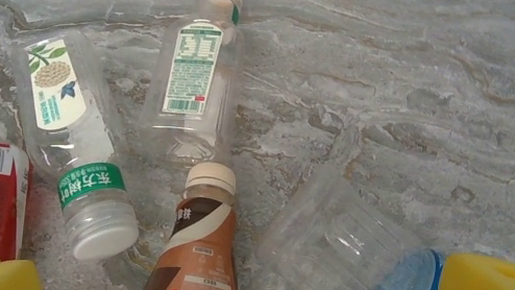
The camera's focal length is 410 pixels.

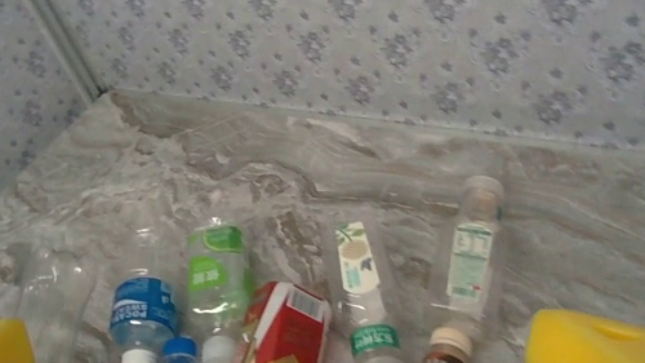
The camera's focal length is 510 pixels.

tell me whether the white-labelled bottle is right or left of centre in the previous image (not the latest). left
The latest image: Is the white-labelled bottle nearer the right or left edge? right
